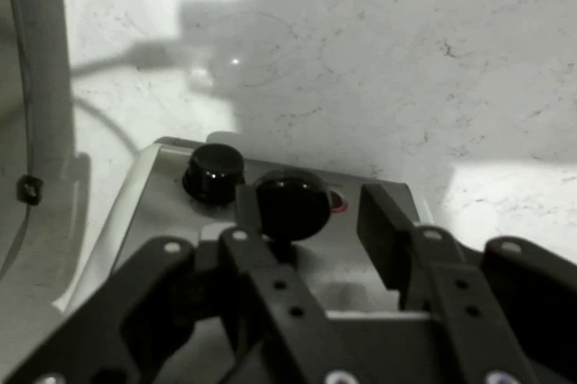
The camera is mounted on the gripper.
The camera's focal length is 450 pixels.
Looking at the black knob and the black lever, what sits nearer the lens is the black lever.
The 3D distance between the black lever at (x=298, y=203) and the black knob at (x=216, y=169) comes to 5 cm.
